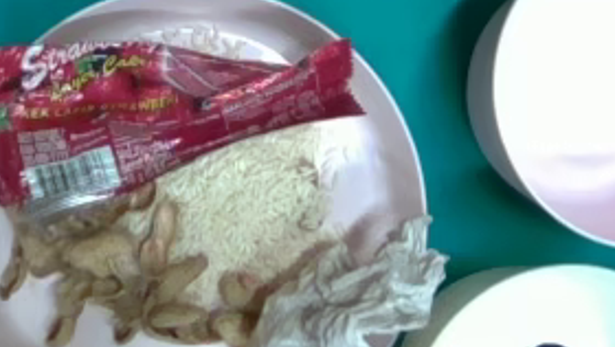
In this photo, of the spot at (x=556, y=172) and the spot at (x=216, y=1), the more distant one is the spot at (x=556, y=172).
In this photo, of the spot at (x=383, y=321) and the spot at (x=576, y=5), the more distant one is the spot at (x=576, y=5).
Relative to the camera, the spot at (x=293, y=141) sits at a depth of 12 in.
